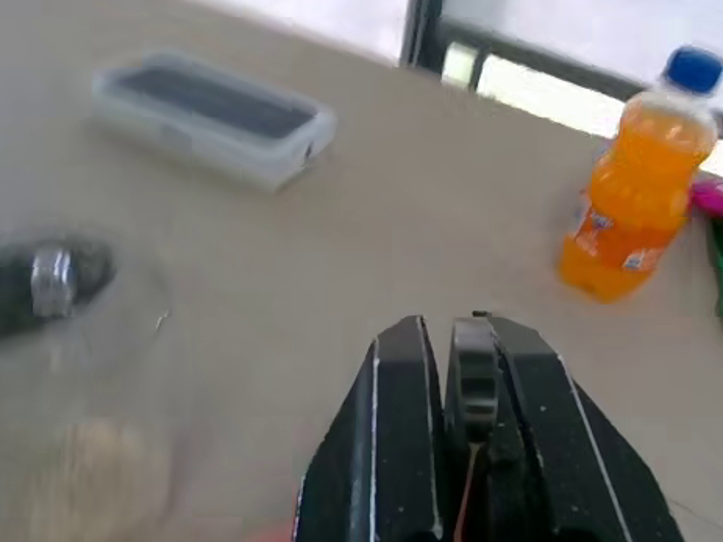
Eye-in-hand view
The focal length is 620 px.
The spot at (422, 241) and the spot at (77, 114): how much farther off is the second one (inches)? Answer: 2.9 in.
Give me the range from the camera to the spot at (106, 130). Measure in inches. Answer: 19.3 in.
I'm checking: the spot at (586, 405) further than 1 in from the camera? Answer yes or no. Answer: Yes.
